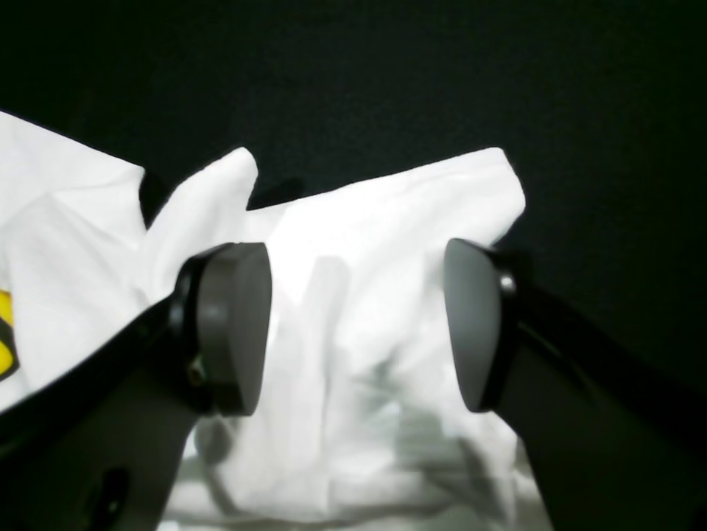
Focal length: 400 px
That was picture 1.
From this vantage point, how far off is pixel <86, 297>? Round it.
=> 15 cm
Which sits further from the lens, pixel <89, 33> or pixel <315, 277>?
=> Pixel <89, 33>
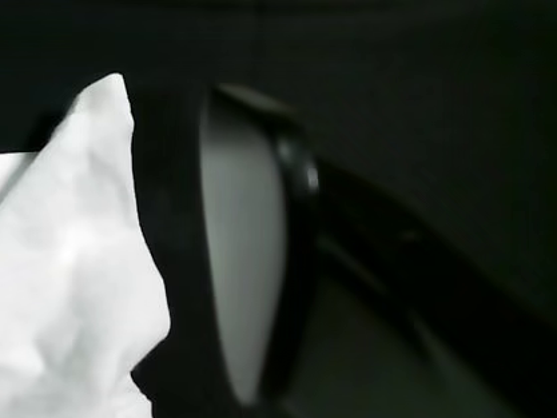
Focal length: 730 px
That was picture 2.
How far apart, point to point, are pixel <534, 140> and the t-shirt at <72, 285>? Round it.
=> 24 cm
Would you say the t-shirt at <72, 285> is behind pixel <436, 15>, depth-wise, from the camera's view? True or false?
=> False
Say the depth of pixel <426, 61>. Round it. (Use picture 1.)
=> 21 cm
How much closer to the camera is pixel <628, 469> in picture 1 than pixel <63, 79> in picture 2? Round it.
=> 27 cm
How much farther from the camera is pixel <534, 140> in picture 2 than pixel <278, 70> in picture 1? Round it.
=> 18 cm
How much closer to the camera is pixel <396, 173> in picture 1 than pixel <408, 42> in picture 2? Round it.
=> 20 cm
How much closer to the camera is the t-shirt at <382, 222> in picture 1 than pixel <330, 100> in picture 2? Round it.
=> 20 cm
